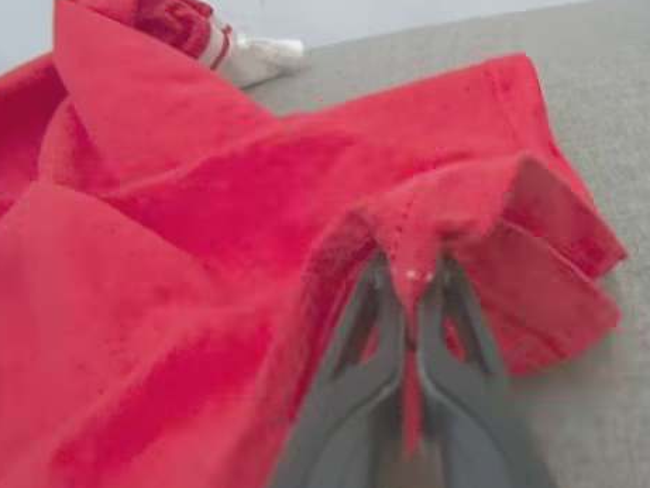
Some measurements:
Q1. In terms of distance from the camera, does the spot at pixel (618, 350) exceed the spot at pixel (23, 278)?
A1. no

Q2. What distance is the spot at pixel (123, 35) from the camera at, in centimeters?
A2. roughly 30.0cm

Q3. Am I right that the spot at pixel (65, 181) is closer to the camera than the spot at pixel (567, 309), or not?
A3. no

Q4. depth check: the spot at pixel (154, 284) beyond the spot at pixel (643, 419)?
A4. yes

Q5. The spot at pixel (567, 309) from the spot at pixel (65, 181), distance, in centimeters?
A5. roughly 19.6cm

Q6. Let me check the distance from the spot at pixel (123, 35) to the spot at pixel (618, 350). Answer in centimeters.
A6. roughly 23.1cm

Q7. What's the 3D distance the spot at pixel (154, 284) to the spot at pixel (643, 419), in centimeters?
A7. roughly 14.9cm

